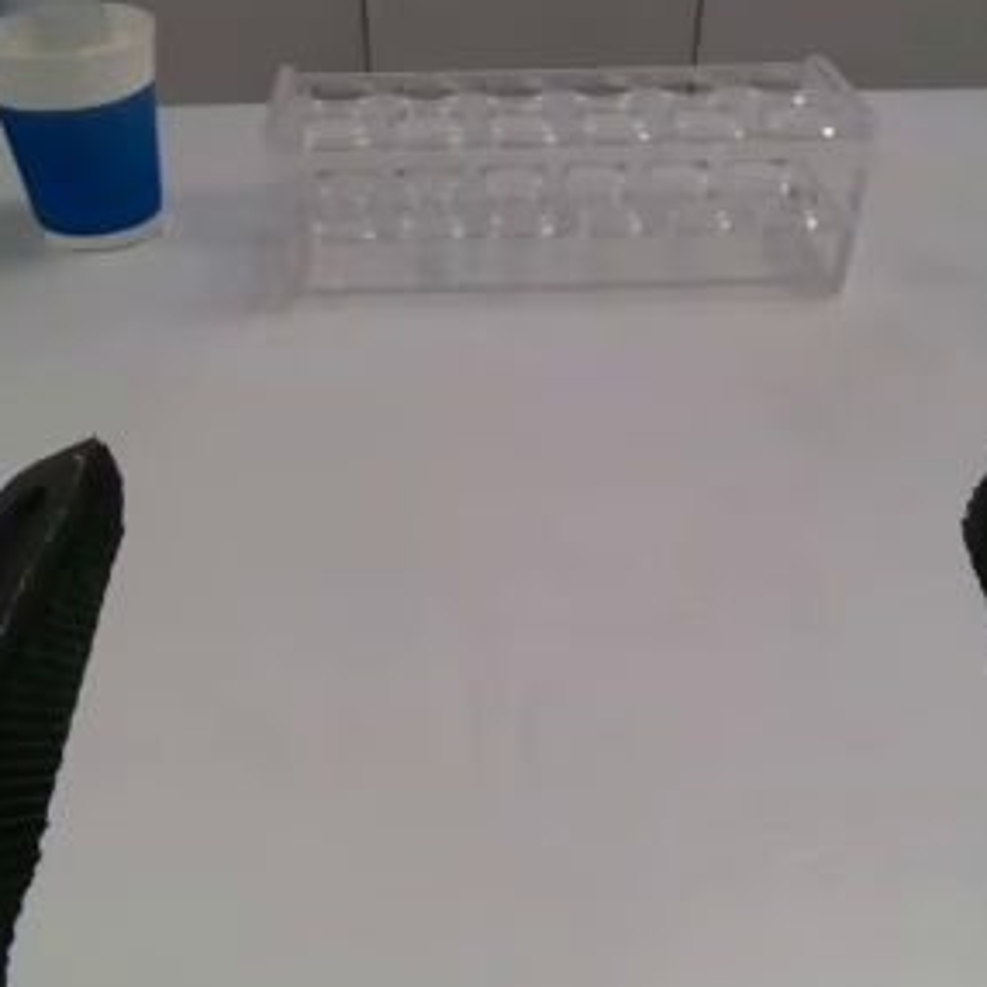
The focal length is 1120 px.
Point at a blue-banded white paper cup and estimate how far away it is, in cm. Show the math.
Pixel: (70, 94)
Edges: (62, 45), (71, 245)
Apparent size = √((71 − 62)² + (245 − 45)²) = 200 px
Actual size ≈ 8.7 cm
Depth = focal length × actual size ÷ apparent size = 1120 × 8.7 ÷ 200 = 48.7 cm
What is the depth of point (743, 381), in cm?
41.7
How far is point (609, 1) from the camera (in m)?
1.292
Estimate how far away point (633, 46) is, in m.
1.323
